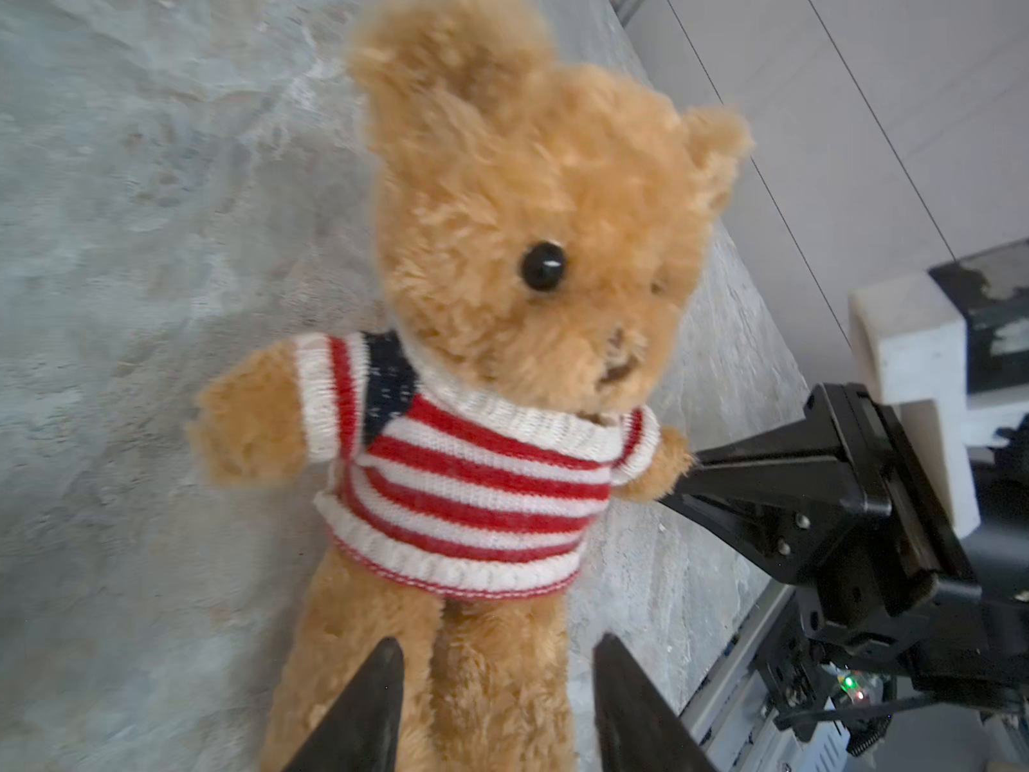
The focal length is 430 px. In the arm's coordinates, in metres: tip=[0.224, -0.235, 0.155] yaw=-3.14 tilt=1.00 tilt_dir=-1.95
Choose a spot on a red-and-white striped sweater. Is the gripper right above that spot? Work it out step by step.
Red-and-white striped sweater: pixel (464, 505)
Where the gripper would land: (339, 641)
Error right in the image ~ 0.018 m
Error up in the image ~ 0.044 m
Image right, in the arm's axes = (cos(yaw), sin(yaw)) = (cos(-3.14), sin(-3.14)) = (-1.000, -0.002)
Image up, in the arm's axes = (-sin(yaw), cos(yaw)) = (0.002, -1.000)
Move = error right * image right + error up * image up = 0.018 * (-1.000, -0.002) + 0.044 * (0.002, -1.000) = (-0.018, -0.044) m
Goal = tip + move = (0.224, -0.235) + (-0.018, -0.044) = (0.206, -0.279) m
Distance to move = sqrt((-0.018)**2 + (-0.044)**2) = 0.048 m
Lined up (within 0.02 m)? 0.048 >= 0.02, so no
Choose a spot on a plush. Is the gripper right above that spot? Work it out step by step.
Plush: pixel (554, 191)
Where the gripper would land: (339, 641)
Error right in the image ~ 0.004 m
Error up in the image ~ 0.109 m
Image right, in the arm's axes = (cos(yaw), sin(yaw)) = (cos(-3.14), sin(-3.14)) = (-1.000, -0.002)
Image up, in the arm's axes = (-sin(yaw), cos(yaw)) = (0.002, -1.000)
Move = error right * image right + error up * image up = 0.004 * (-1.000, -0.002) + 0.109 * (0.002, -1.000) = (-0.004, -0.109) m
Goal = tip + move = (0.224, -0.235) + (-0.004, -0.109) = (0.220, -0.344) m
Distance to move = sqrt((-0.004)**2 + (-0.109)**2) = 0.109 m
Lined up (within 0.02 m)? 0.109 >= 0.02, so no
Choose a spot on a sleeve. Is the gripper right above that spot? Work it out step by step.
Sleeve: pixel (640, 427)
Where the gripper would land: (339, 641)
Error right in the image ~ 0.100 m
Error up in the image ~ 0.084 m
Image right, in the arm's axes = (cos(yaw), sin(yaw)) = (cos(-3.14), sin(-3.14)) = (-1.000, -0.002)
Image up, in the arm's axes = (-sin(yaw), cos(yaw)) = (0.002, -1.000)
Move = error right * image right + error up * image up = 0.100 * (-1.000, -0.002) + 0.084 * (0.002, -1.000) = (-0.100, -0.084) m
Goal = tip + move = (0.224, -0.235) + (-0.100, -0.084) = (0.124, -0.319) m
Distance to move = sqrt((-0.100)**2 + (-0.084)**2) = 0.131 m
Lined up (within 0.02 m)? 0.131 >= 0.02, so no
